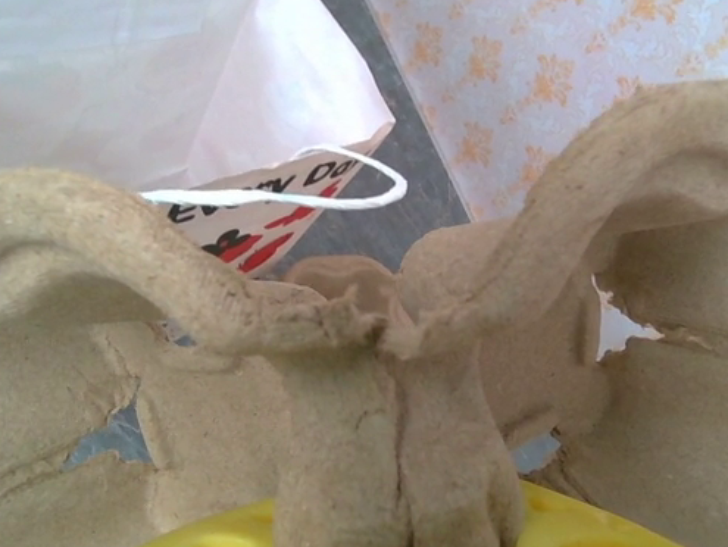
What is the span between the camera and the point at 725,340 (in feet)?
0.346

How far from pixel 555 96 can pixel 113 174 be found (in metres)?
0.433

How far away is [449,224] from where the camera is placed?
0.668 meters

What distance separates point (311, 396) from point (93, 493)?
8.3cm

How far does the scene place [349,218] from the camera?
0.599m

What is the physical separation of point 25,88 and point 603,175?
0.989ft

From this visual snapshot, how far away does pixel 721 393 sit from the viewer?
0.353ft

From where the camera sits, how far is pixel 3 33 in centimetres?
25.5

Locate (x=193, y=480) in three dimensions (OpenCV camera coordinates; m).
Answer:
(-0.036, 0.043, 0.122)

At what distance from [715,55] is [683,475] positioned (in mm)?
482

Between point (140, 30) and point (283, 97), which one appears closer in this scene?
point (140, 30)

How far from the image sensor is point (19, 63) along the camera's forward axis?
27.2 cm

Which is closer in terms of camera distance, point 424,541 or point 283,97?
point 424,541

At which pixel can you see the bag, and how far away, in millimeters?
(122,78), 319 millimeters

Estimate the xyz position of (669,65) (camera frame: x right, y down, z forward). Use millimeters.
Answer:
(273, -186, 497)

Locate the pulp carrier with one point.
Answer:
(637, 240)

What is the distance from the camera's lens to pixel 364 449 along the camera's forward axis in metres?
0.062

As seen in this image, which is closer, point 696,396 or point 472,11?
point 696,396

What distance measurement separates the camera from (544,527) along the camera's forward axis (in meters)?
0.071
